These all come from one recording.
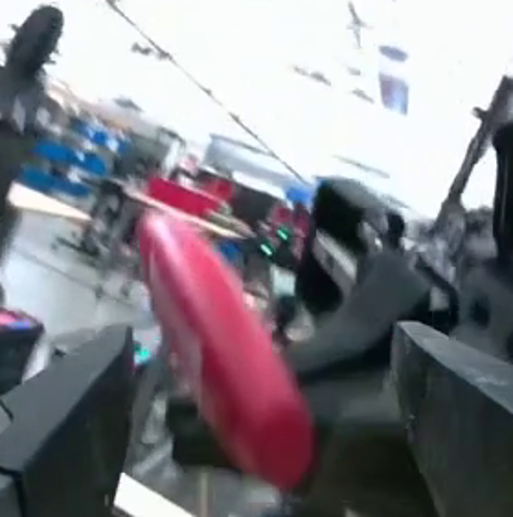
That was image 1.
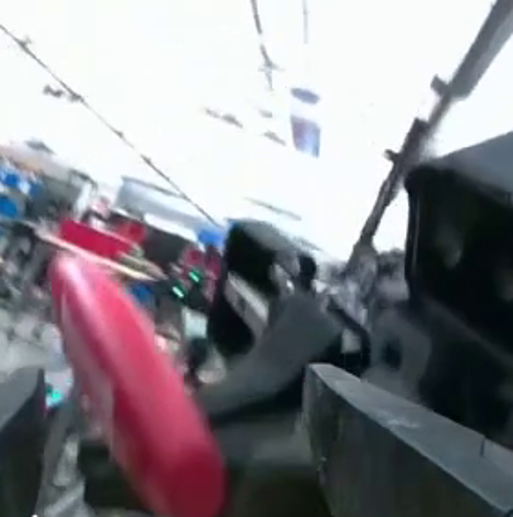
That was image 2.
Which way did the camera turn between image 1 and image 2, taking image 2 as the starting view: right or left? left
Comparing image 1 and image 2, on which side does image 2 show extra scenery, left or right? right
